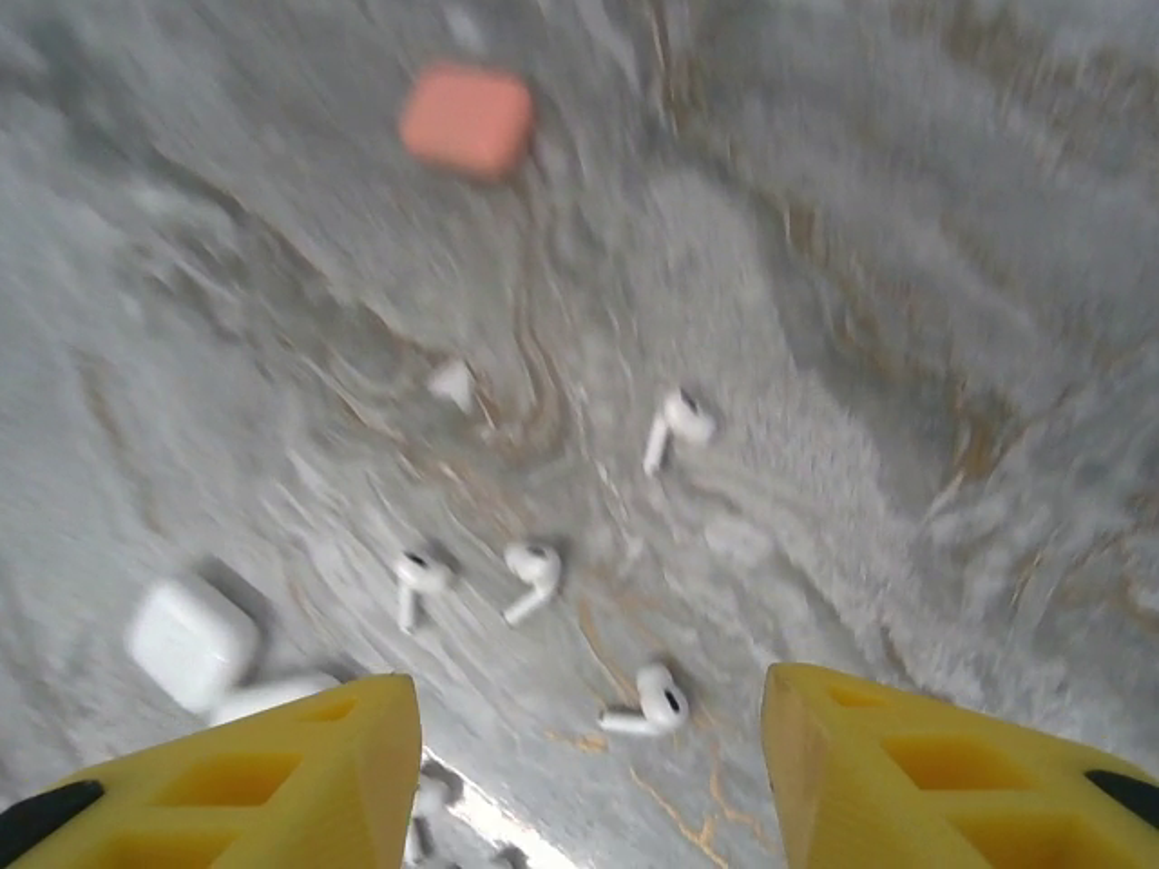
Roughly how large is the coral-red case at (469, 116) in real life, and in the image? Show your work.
Physical span ≈ 4.5 cm
Edges: (452, 169), (486, 69)
Apparent span = √((486 - 452)² + (169 - 69)²) = 106 px
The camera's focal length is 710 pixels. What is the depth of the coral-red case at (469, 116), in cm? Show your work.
Distance from the camera = focal length · physical span / apparent span = 710 · 4.5 / 106 = 30.1 cm
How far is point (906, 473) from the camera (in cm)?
23.8
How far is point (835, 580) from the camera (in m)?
0.24
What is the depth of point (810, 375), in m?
0.25
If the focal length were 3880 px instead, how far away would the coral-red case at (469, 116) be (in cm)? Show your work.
Distance from the camera = focal length · physical span / apparent span = 3880 · 4.5 / 106 = 164.7 cm
